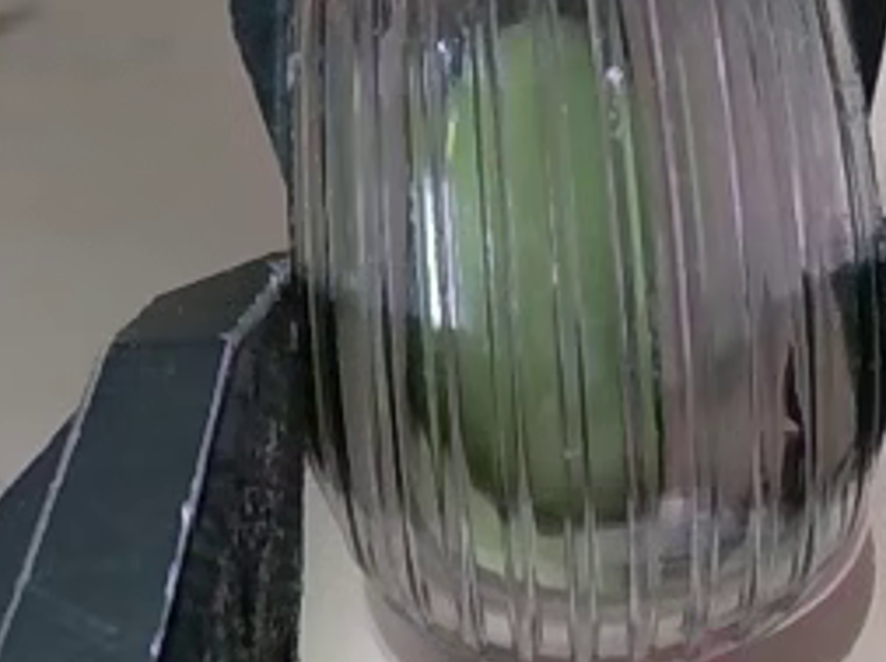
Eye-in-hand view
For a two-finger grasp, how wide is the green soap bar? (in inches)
Best guess: 0.5 in.
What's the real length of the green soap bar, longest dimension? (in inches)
Looks like 1.3 in.
